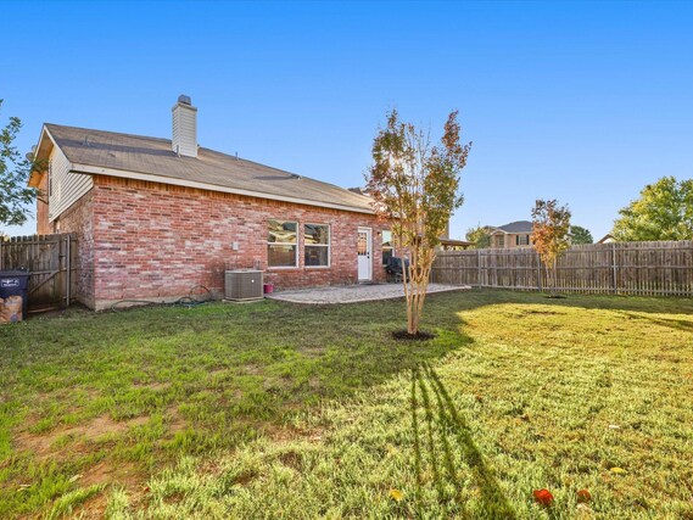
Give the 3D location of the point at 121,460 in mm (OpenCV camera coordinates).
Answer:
(-1337, 1190, 1969)

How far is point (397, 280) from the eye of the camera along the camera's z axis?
14.8 meters

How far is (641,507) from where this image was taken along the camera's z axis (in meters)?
1.59

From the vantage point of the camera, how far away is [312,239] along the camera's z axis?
12.0 meters

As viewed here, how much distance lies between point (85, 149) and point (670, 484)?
11797 millimetres

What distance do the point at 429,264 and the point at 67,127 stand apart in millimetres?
13565

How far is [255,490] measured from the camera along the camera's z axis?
168cm

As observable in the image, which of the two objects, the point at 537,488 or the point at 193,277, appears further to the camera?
the point at 193,277

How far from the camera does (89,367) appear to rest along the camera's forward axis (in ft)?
12.0

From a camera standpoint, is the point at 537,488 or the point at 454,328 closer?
the point at 537,488

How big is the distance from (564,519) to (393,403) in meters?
1.35

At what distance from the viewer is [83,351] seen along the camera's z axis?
430 cm

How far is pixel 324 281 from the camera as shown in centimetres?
1227

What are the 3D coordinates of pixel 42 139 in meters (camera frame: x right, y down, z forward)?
(-10.75, -4.26, 11.67)

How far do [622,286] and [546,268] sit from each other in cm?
234

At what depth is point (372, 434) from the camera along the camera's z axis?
2232 millimetres

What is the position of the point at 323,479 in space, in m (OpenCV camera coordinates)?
(-0.12, 1.16, 1.78)

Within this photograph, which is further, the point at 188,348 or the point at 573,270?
the point at 573,270

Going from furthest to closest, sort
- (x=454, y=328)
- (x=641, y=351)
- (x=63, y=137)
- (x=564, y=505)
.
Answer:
(x=63, y=137)
(x=454, y=328)
(x=641, y=351)
(x=564, y=505)

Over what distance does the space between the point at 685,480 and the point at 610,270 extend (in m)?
12.7

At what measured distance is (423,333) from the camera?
207 inches

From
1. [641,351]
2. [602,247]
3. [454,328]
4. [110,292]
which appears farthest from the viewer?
[602,247]

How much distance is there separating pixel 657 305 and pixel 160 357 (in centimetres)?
1126
